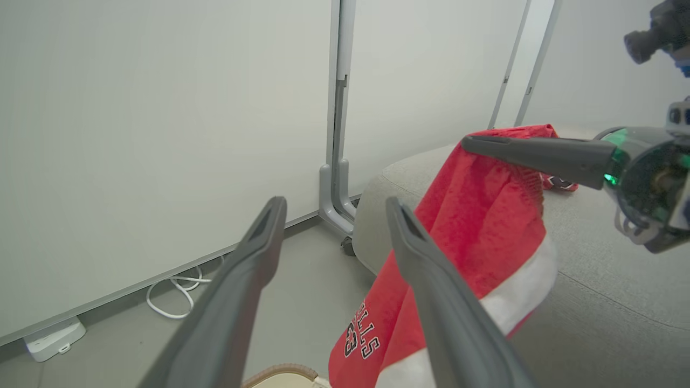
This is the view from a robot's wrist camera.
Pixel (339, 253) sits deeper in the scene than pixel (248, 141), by 19.7 cm.
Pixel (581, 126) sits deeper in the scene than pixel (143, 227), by 52.9 cm.
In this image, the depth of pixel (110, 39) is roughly 39.9 cm.
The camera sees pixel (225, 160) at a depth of 60.3 cm.
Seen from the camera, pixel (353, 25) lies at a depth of 67.8 cm.
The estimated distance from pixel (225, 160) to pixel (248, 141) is 7.0 cm.
